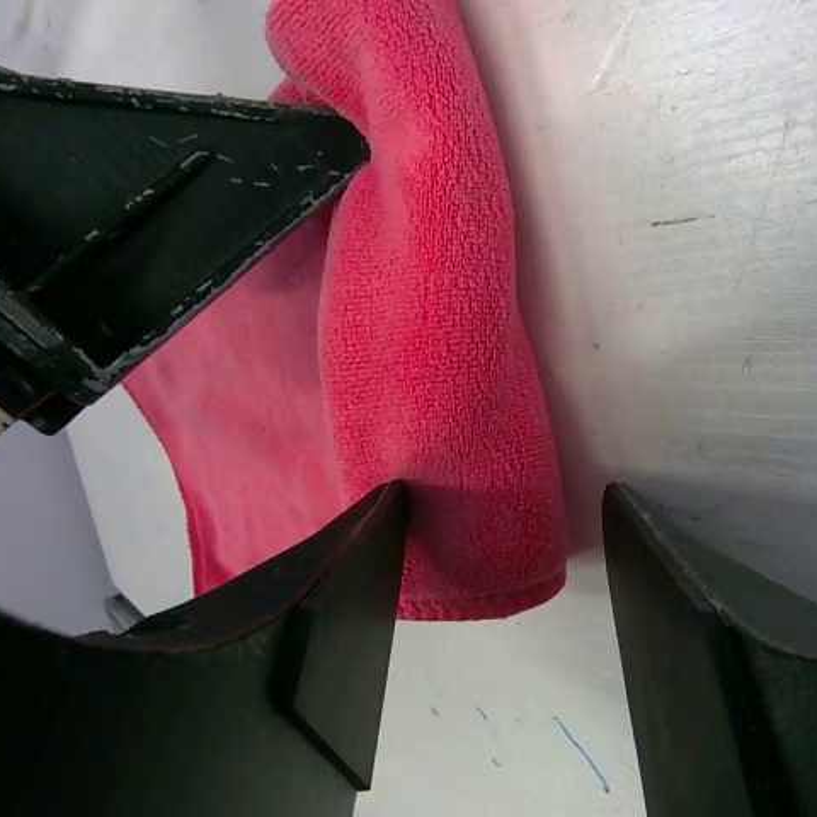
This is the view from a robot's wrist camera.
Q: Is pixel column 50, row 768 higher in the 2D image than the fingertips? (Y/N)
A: N.
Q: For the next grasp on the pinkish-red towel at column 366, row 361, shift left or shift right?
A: I'm going with left.
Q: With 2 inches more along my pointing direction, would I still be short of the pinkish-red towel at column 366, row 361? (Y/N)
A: N
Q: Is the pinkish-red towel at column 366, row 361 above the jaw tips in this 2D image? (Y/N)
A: Y.
